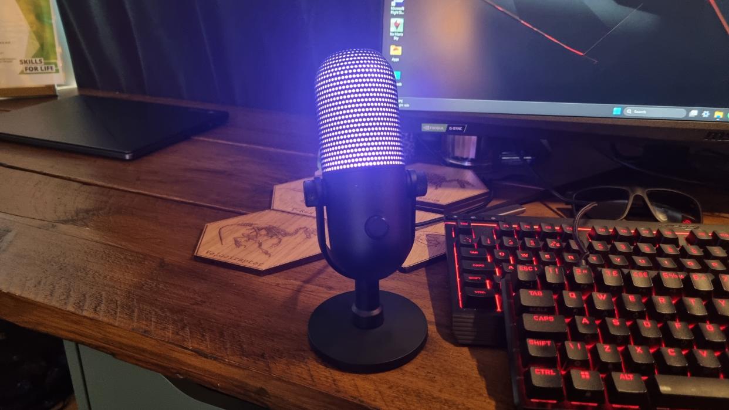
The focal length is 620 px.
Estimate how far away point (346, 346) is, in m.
0.428
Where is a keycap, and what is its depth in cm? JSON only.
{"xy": [544, 326], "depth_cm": 40.8}
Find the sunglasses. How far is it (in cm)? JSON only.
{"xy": [633, 195], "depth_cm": 59.8}
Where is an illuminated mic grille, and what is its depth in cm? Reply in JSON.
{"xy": [357, 112], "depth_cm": 39.6}
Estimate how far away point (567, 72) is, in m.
0.605
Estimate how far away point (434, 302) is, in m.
0.483
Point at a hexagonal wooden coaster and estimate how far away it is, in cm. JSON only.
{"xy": [260, 241], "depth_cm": 55.7}
